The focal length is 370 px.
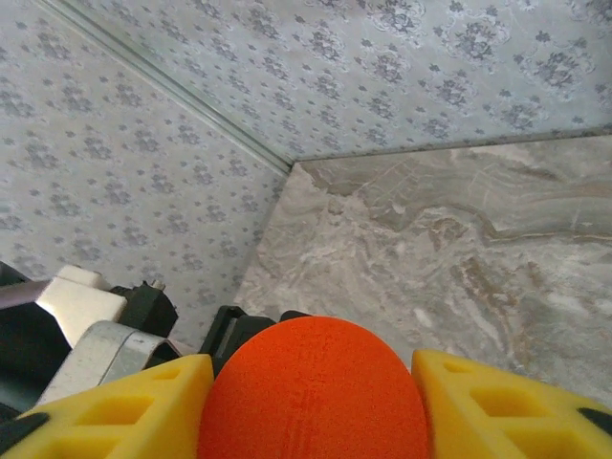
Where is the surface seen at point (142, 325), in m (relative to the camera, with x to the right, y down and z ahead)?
(-0.052, 0.031, 0.119)

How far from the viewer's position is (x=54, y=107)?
62.7 centimetres

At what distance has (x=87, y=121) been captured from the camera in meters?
0.659

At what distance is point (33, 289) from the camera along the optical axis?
13.0 cm

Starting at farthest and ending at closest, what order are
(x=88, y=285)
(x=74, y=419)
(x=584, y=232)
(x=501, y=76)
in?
(x=501, y=76) > (x=584, y=232) > (x=88, y=285) > (x=74, y=419)

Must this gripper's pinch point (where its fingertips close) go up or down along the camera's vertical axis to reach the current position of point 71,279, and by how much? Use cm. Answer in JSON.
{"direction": "up", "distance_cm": 1.8}

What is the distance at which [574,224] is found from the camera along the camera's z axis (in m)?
0.396

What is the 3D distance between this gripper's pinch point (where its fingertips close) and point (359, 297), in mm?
478

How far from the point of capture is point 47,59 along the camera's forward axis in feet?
2.021

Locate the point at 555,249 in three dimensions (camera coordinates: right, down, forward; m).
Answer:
(0.267, 0.021, 0.399)

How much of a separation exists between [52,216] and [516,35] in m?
0.722

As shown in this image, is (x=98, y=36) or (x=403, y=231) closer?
(x=403, y=231)

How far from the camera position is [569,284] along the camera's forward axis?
0.375 metres

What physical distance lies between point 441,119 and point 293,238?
353 millimetres

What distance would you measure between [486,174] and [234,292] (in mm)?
596

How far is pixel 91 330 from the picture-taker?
107 millimetres

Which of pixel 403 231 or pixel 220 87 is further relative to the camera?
pixel 220 87

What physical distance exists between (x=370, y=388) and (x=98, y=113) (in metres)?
0.747

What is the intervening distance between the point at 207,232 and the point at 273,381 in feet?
2.495

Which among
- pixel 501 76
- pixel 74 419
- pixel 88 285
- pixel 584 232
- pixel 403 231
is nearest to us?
pixel 74 419

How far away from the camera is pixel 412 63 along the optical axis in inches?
17.65

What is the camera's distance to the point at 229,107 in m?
0.765

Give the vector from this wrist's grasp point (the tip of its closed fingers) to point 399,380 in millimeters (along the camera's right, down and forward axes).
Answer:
(19, -2, -11)

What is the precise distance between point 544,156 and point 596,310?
0.639 feet

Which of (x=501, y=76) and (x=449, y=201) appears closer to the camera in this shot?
(x=501, y=76)

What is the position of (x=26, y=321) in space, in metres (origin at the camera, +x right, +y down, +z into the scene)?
(-0.121, 0.040, 0.159)

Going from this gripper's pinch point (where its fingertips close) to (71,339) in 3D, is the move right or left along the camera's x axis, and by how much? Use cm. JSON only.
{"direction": "left", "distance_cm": 7.6}
